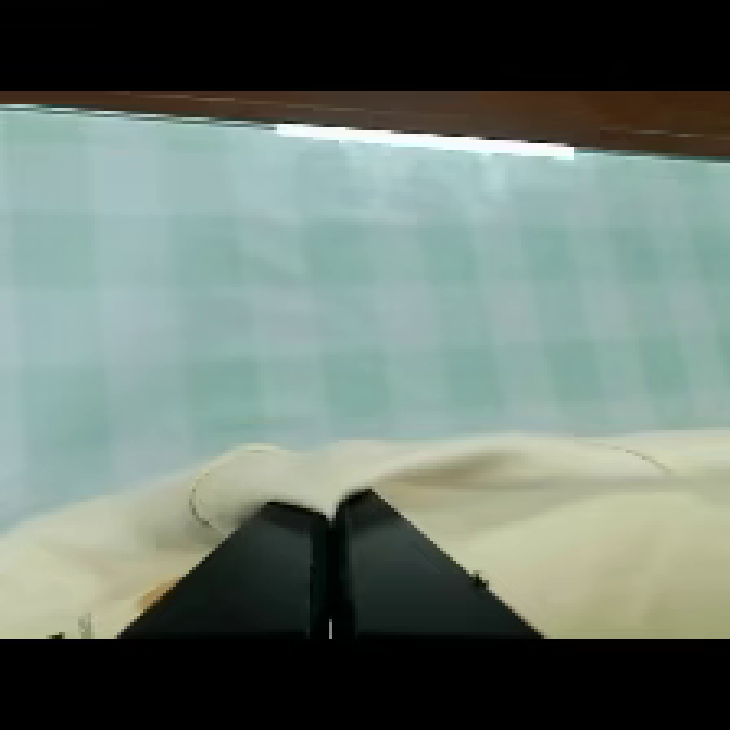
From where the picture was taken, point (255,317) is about 429 millimetres away.
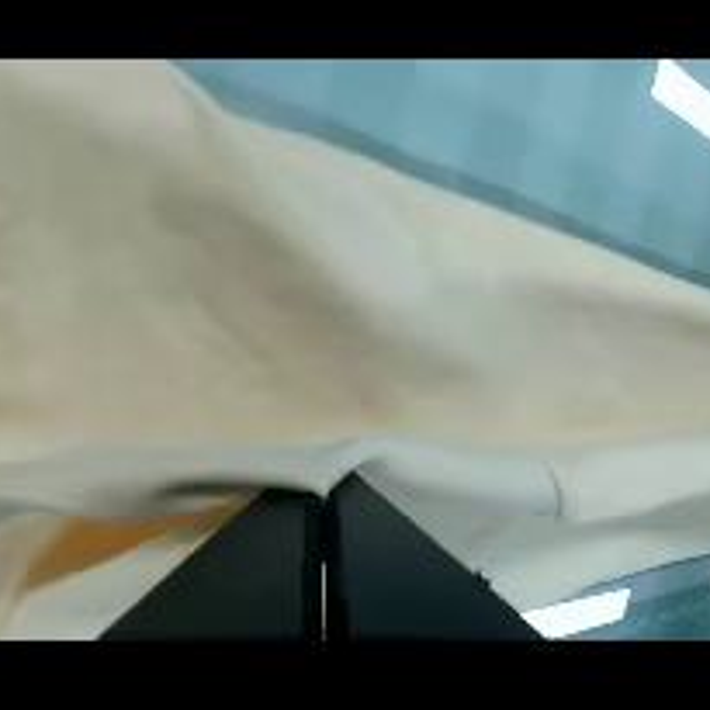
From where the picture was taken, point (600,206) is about 404 millimetres away.
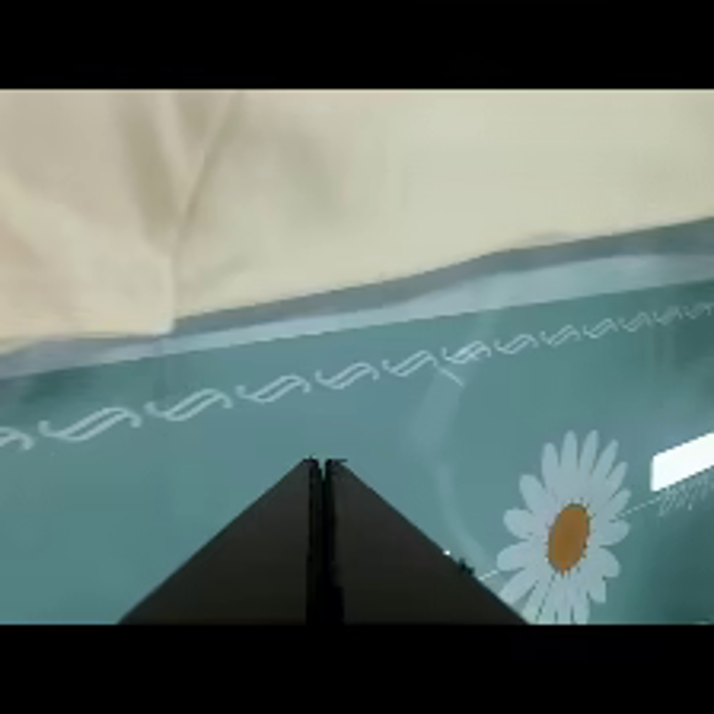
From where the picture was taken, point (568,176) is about 382 millimetres away.
